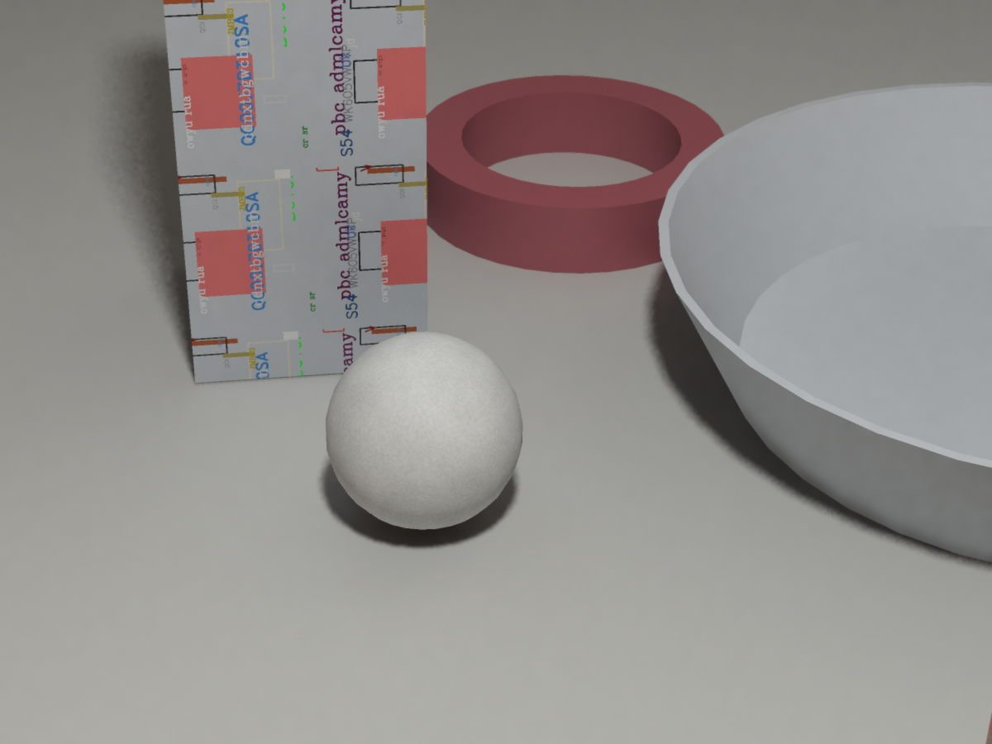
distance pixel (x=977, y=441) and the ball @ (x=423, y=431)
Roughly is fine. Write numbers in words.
One hundred sixty-seven millimetres.
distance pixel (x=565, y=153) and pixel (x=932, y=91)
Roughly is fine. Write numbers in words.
One hundred thirty-six millimetres.
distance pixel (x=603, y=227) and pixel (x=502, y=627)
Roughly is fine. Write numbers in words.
One hundred eighty-five millimetres.
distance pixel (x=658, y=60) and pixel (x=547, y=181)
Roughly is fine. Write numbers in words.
One hundred twenty millimetres.
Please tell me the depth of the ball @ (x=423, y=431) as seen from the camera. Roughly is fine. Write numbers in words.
Four hundred eighty-one millimetres.
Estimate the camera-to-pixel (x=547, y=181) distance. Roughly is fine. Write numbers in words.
Six hundred eighty-nine millimetres.
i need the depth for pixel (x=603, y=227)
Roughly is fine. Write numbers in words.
Six hundred twenty-five millimetres.
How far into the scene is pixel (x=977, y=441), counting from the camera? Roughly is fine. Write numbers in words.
Five hundred forty-five millimetres.
